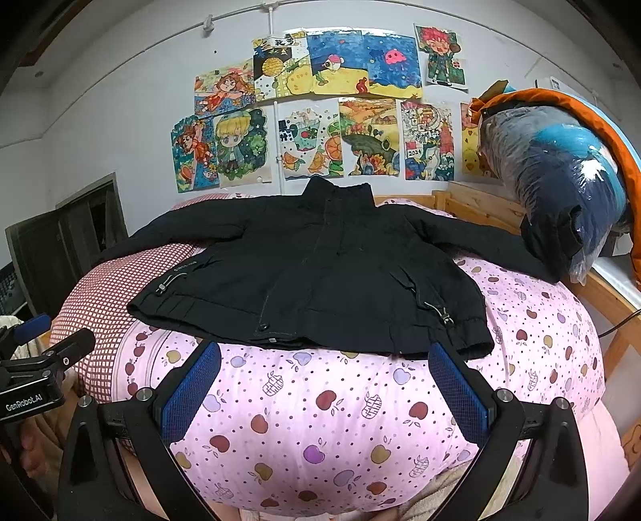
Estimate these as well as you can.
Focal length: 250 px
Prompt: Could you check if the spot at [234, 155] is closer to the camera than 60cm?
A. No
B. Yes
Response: A. No

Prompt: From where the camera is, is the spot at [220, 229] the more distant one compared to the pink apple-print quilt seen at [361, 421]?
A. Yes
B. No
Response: A. Yes

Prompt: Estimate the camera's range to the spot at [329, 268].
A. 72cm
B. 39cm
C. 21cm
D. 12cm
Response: B. 39cm

